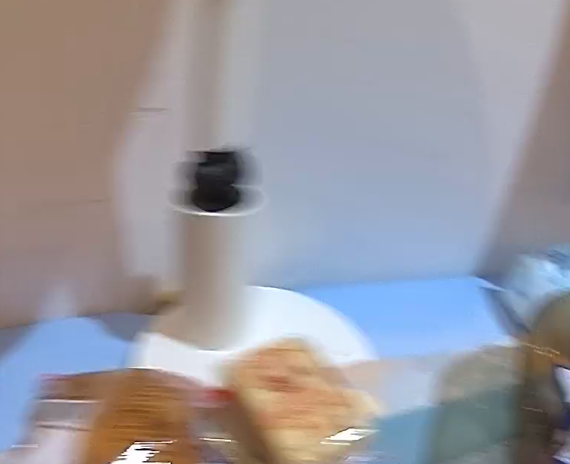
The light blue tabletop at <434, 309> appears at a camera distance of 397 millimetres.
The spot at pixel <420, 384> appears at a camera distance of 293 millimetres.
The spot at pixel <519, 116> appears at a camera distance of 357 millimetres.
